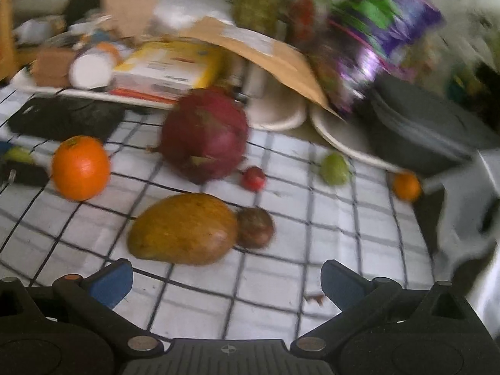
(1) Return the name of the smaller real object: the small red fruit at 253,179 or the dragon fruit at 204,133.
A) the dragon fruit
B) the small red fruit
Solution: B) the small red fruit
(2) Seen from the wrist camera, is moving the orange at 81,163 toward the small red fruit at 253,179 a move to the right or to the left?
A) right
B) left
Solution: A) right
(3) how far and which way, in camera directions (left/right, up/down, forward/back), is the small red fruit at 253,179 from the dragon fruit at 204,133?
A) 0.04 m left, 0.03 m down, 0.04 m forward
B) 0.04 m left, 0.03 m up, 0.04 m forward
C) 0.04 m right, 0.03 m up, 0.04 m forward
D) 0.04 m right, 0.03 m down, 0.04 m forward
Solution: D) 0.04 m right, 0.03 m down, 0.04 m forward
